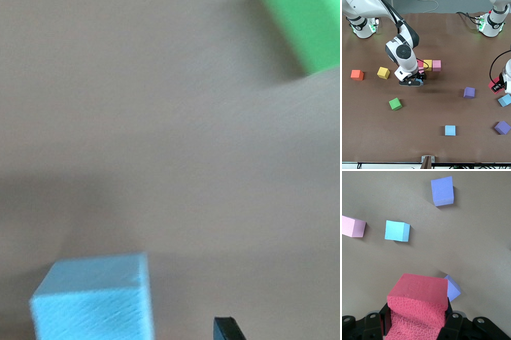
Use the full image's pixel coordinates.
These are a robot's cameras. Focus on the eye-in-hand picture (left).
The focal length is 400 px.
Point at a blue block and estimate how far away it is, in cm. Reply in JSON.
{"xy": [96, 339], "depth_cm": 20.8}
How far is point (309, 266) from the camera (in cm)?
25.8
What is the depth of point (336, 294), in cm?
26.0
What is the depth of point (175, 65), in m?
0.25
